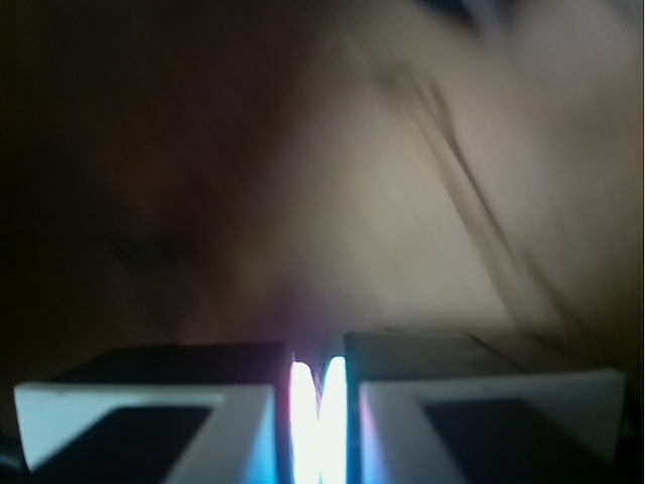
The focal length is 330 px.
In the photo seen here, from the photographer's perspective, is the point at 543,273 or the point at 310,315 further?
the point at 310,315

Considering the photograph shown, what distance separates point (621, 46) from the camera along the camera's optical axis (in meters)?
0.06

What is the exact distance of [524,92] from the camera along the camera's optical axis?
0.07 m

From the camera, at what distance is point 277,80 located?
0.315ft

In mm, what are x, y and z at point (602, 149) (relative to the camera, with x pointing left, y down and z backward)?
(-62, -20, -64)

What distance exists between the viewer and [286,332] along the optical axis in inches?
4.01

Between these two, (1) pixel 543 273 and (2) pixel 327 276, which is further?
(2) pixel 327 276

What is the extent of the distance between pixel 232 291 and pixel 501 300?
7.6 centimetres

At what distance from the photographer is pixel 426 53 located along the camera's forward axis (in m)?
0.08

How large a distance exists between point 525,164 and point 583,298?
3.1 cm

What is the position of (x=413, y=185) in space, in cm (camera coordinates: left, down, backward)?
(-2.7, -1.6, -8.4)

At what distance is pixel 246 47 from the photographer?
0.299 ft

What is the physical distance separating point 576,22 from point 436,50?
0.106 feet

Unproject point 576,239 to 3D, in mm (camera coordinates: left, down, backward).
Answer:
(-57, -2, -66)

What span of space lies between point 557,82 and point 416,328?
65mm

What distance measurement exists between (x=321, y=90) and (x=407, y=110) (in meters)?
0.03

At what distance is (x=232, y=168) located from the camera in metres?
0.10

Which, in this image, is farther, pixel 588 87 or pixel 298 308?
pixel 298 308

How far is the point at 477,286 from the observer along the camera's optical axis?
0.250ft

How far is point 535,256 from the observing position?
0.07m

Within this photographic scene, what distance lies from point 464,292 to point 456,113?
1.71 inches
